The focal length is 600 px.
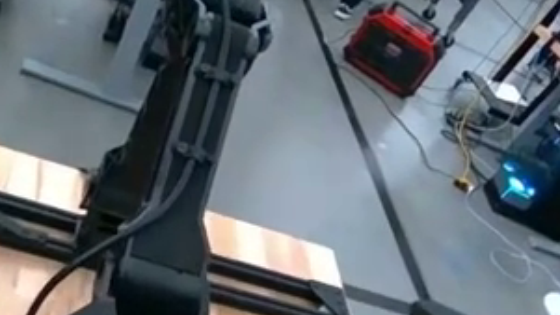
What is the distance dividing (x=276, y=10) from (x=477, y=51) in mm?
1605

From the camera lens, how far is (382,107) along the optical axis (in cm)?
359.6

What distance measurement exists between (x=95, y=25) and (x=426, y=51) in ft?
6.258

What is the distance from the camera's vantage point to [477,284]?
2628 millimetres

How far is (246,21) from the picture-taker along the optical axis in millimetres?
514

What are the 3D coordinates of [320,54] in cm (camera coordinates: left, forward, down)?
(-22.8, 375.7, -59.6)

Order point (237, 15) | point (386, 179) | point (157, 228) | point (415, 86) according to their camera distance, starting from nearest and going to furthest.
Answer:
point (157, 228) < point (237, 15) < point (386, 179) < point (415, 86)

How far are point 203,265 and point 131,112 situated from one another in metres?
2.031

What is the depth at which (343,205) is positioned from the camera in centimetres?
259.3

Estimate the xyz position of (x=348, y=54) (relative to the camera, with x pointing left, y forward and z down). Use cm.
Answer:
(-39.7, 381.5, -60.2)

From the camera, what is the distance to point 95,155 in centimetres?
206.7

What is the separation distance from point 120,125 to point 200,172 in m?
1.915

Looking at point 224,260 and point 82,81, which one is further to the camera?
point 82,81

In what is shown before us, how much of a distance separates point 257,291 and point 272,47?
277.4 centimetres

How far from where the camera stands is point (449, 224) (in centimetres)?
292.6

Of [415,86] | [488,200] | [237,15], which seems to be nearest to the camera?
[237,15]

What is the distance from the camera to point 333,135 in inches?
120.31

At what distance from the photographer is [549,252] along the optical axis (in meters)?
3.222

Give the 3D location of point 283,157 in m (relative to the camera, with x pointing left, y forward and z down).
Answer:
(-0.009, 2.671, 0.004)

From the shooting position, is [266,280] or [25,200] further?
[266,280]

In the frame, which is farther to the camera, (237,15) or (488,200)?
(488,200)

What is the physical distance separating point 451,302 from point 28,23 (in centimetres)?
204.6

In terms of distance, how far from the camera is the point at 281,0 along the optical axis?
13.732ft
